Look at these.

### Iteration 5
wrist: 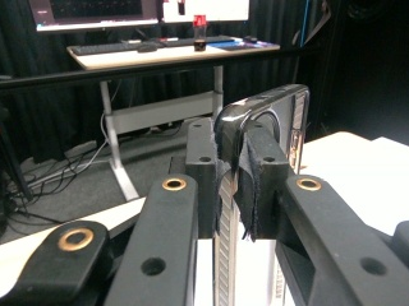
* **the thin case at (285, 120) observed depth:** 0.13 metres
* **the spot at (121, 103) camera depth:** 1.93 metres
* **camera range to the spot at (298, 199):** 0.07 metres

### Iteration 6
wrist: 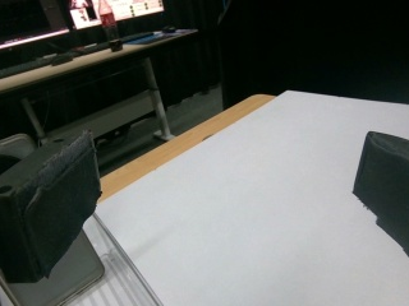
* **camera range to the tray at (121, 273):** 0.30 metres
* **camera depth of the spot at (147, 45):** 1.27 metres
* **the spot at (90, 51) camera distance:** 1.39 metres
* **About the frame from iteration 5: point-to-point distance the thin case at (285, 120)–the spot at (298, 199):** 0.06 metres
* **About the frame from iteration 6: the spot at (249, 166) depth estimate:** 0.43 metres
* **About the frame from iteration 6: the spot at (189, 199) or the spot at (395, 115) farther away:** The spot at (395, 115)
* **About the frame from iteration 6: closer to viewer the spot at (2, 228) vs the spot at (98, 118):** The spot at (2, 228)
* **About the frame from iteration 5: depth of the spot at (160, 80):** 2.07 metres
